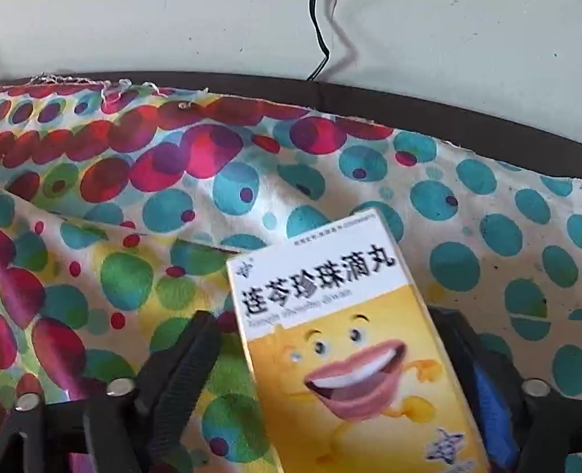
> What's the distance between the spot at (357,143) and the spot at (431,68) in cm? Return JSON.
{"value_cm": 7.5}
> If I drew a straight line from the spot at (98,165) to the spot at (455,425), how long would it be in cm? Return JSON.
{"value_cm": 19.2}
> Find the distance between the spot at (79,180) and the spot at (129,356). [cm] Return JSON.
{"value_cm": 10.1}
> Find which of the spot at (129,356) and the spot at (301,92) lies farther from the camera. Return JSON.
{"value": "spot at (301,92)"}
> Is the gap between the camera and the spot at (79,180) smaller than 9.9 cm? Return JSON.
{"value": false}
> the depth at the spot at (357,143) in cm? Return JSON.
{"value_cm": 17.5}
